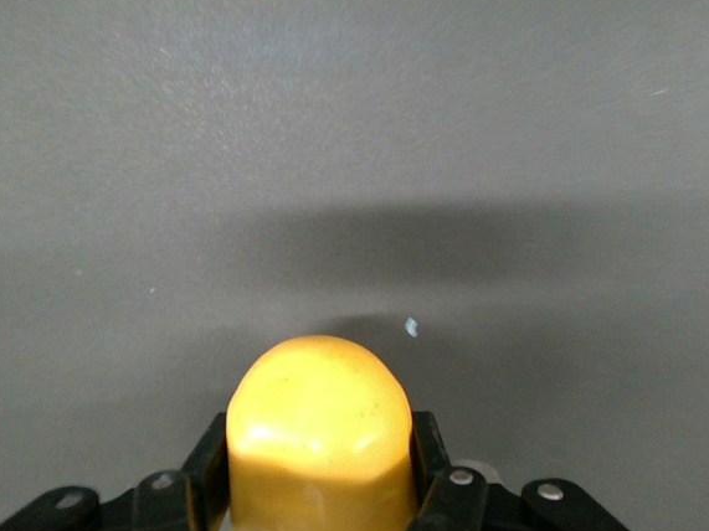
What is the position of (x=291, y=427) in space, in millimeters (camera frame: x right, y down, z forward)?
(-17, 43, 127)

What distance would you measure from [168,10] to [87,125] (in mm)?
48

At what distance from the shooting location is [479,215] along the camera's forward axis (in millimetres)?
176

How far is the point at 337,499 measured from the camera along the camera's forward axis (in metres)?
0.123

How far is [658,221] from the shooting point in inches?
7.00

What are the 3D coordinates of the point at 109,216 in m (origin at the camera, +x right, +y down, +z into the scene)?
(-0.088, -0.018, 0.173)

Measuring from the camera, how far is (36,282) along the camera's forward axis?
17.7 centimetres

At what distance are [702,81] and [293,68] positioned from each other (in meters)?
0.143

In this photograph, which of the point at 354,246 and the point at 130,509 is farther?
the point at 354,246

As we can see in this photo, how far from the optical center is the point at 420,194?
174 millimetres

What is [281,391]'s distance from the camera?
13.2cm

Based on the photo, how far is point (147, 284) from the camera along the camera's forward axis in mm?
179

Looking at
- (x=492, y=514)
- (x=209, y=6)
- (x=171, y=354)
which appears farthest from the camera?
(x=171, y=354)

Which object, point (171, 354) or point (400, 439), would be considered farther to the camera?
point (171, 354)

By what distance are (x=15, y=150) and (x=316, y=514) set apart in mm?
158

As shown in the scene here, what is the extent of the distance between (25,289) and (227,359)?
0.259ft

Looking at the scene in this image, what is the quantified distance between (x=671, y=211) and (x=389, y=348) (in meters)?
0.117

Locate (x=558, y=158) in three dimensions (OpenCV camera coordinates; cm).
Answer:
(7.3, -3.9, 17.3)

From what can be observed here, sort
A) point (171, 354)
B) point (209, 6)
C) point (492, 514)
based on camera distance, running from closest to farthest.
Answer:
1. point (492, 514)
2. point (209, 6)
3. point (171, 354)

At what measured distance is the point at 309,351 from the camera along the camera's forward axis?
141 mm

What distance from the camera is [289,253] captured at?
17.7 centimetres

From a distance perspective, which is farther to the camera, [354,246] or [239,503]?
[354,246]

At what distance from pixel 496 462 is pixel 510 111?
13.8 cm
